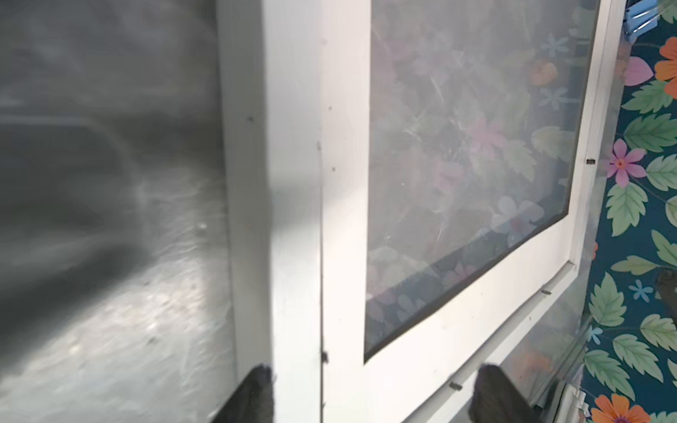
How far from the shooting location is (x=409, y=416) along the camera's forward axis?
0.208m

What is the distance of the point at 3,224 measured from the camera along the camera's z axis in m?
0.094

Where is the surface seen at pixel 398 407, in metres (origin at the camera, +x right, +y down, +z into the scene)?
(0.030, 0.087, 0.194)

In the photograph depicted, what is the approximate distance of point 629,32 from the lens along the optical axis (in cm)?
38.1

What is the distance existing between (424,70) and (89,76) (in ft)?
0.426

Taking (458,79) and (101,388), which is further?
(458,79)

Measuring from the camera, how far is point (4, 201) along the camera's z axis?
0.093 metres

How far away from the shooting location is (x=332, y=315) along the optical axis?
0.471ft

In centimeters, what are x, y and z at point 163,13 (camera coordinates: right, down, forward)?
(-4.5, -4.8, 10.1)

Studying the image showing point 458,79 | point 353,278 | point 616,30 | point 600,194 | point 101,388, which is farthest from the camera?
point 600,194

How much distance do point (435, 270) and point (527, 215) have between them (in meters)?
0.132

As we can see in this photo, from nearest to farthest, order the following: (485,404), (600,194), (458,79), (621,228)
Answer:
(485,404)
(458,79)
(600,194)
(621,228)

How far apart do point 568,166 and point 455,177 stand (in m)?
0.199

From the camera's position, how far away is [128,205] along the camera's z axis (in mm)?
110

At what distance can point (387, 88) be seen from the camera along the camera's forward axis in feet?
0.530

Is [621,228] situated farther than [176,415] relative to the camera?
Yes

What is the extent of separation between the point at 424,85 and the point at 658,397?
2.101 feet

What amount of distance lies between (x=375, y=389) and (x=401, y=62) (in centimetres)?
13.4

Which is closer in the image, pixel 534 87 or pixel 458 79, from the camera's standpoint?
pixel 458 79

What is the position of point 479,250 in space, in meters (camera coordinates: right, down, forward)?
(0.096, 0.024, 0.257)

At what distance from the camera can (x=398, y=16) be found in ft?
0.506

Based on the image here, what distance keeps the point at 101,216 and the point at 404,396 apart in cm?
15.4

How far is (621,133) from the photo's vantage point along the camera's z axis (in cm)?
50.1
